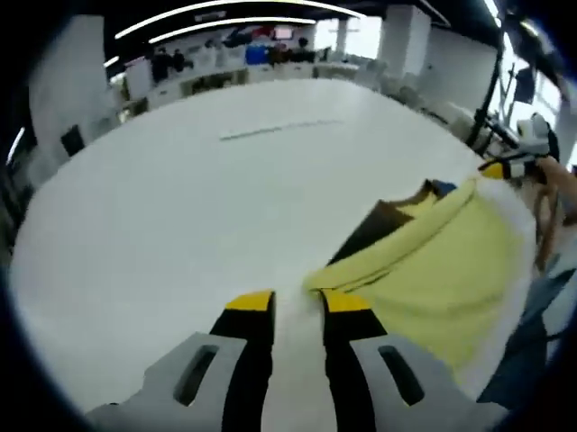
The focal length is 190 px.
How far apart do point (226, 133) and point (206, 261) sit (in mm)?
293

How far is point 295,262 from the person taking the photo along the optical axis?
0.179 metres

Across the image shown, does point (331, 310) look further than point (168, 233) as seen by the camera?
No

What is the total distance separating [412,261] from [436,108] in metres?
4.982

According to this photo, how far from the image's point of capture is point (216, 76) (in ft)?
9.432

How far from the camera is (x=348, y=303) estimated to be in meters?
0.088

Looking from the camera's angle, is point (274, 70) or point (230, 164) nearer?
point (230, 164)

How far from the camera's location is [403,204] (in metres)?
0.229

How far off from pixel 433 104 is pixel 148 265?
5.217 metres

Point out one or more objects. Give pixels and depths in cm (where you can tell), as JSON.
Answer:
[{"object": "brown collar", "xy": [383, 216], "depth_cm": 21.1}, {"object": "yellow garment", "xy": [433, 270], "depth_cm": 16.4}, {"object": "white table", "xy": [180, 207], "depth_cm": 22.4}, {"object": "black stand", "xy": [488, 97]}]

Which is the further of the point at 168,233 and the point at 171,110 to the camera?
the point at 171,110

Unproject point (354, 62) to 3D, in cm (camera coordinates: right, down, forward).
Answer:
(122.9, -310.3, 297.9)

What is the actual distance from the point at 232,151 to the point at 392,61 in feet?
14.386

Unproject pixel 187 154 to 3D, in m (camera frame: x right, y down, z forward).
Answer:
(-0.208, -0.108, 0.315)

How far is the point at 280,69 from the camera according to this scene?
5.738 ft

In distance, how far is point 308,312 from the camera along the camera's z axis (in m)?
0.146

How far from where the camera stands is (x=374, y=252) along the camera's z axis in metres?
0.180

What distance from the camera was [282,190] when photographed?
247 mm
